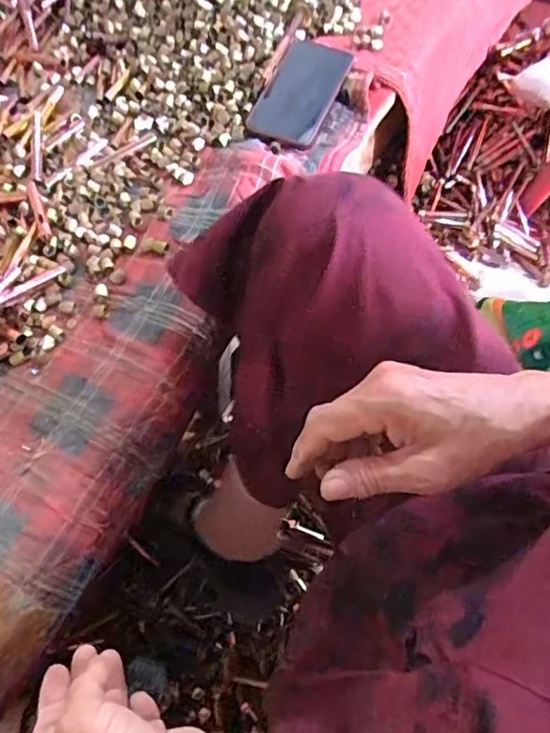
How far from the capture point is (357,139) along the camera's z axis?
0.570 metres

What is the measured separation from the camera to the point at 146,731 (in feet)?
0.914

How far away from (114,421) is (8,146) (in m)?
0.367

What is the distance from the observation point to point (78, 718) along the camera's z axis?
0.922ft

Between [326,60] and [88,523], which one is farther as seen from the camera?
[326,60]

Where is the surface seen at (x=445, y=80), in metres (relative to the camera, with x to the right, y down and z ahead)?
(0.281, -0.472, 0.903)

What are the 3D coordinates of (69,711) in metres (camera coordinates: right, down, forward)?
(-0.107, 0.180, 0.286)

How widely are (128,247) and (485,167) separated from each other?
0.729m

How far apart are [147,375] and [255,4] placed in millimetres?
475

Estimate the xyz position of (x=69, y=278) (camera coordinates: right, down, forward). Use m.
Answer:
(-0.197, -0.084, 0.525)

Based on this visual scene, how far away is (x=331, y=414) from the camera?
0.978 feet

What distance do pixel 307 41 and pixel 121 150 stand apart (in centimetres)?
25.9

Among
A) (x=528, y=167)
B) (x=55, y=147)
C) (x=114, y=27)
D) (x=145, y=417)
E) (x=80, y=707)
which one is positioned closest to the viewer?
(x=80, y=707)

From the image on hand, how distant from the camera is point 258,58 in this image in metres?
0.615

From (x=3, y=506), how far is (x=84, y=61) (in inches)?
22.53

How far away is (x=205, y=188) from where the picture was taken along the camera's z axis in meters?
0.556

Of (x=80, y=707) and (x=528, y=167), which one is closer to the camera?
(x=80, y=707)

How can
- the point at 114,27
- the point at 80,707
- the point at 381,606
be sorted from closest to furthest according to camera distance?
the point at 80,707 < the point at 381,606 < the point at 114,27

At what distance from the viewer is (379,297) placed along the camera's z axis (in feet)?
1.275

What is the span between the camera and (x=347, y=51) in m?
0.634

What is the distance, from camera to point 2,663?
401 mm

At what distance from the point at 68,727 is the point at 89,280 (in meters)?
0.368

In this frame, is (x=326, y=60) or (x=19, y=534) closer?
(x=19, y=534)
